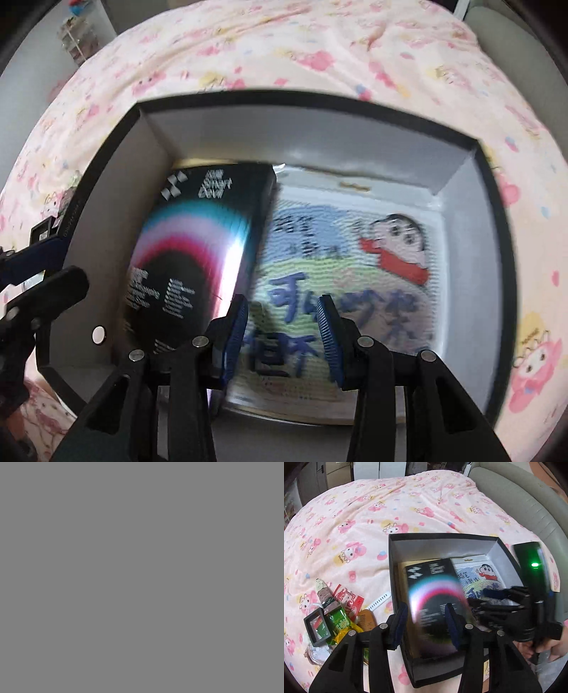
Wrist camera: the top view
the dark glossy carton at (192, 256) z distance from camera (centimeters) = 15
nearer of point (414, 190) and point (206, 278) = point (206, 278)
camera range to the cartoon picture pack at (355, 256) (centimeters) = 15
